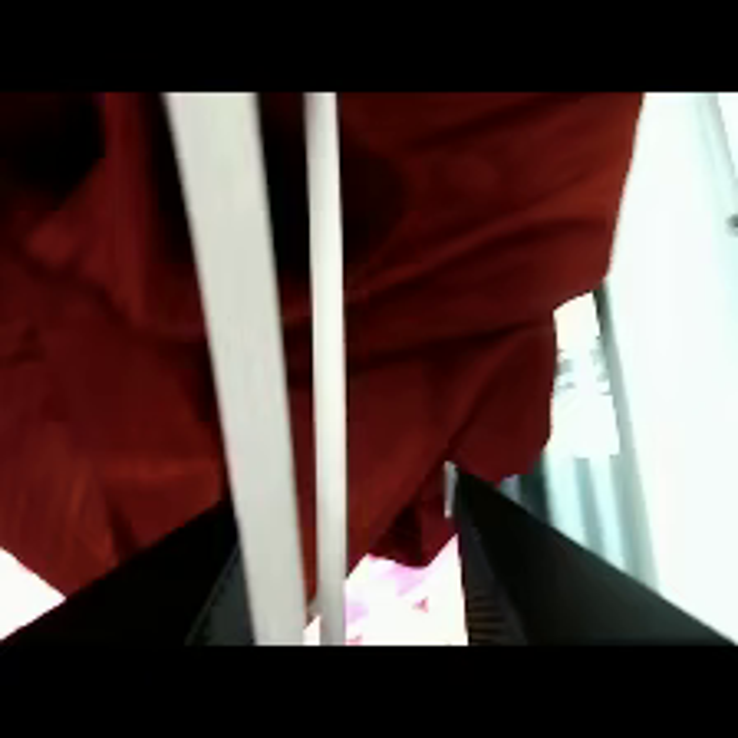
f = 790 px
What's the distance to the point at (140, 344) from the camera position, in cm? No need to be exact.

30 centimeters.

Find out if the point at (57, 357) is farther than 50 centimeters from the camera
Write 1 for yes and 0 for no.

0

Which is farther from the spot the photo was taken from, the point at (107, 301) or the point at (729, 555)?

The point at (729, 555).

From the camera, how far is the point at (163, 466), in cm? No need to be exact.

31 centimeters.

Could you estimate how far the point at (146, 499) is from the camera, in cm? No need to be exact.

30 centimeters.

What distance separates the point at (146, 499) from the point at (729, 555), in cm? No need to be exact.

26 centimeters.

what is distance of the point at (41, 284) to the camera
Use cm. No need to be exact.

30 centimeters.

